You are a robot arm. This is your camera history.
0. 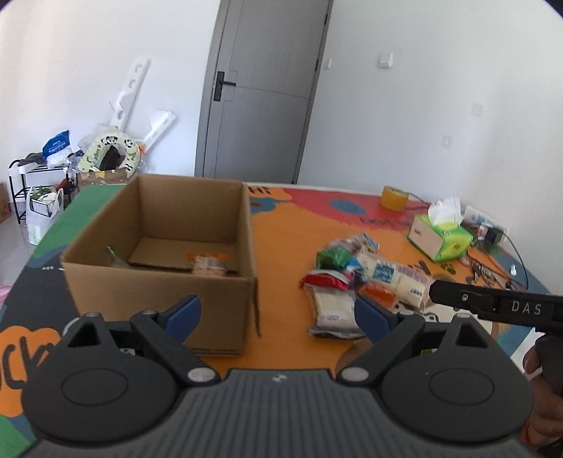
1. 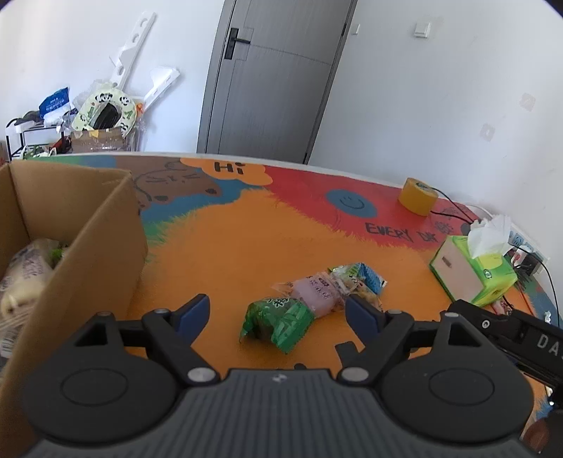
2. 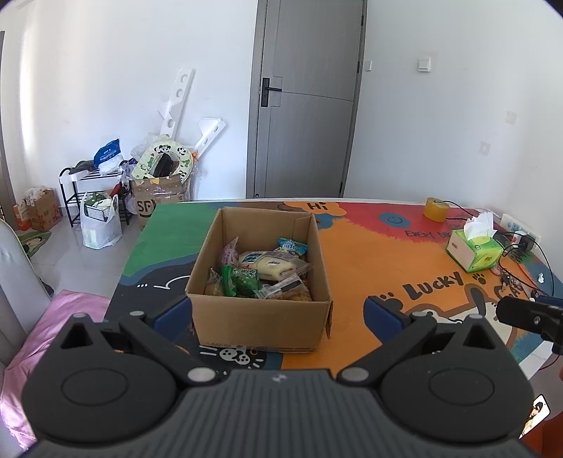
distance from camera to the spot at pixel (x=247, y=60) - 160.1 cm.
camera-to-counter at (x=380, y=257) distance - 51.2 cm.
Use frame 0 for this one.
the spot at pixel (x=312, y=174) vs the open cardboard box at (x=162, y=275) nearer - The open cardboard box at (x=162, y=275).
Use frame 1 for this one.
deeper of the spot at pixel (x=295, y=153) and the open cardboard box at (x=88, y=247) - The spot at pixel (x=295, y=153).
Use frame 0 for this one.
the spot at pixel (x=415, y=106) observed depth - 99.3 cm.
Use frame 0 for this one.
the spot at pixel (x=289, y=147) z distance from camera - 208.1 cm.
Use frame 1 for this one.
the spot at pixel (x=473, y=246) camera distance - 27.3 cm.
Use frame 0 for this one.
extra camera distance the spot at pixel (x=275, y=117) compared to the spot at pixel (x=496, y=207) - 124.1 cm.
